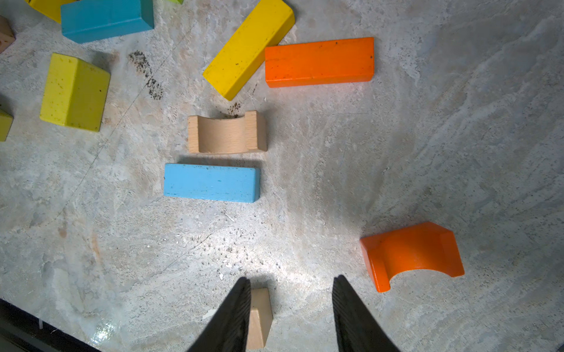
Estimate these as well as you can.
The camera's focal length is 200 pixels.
Input: Would denying that the yellow bar at (248, 48) is to the left of the orange arch at (412, 253) be a mistake?
(A) yes
(B) no
Output: A
Input: Which side of the frame, left or right, would you cut away to lose the orange arch at (412, 253) while keeping the yellow bar at (248, 48)?
(A) right
(B) left
Output: A
Input: If y grows downward from the top of the photo, does the orange arch at (412, 253) have a bigger y than the yellow bar at (248, 48)?
(A) yes
(B) no
Output: A
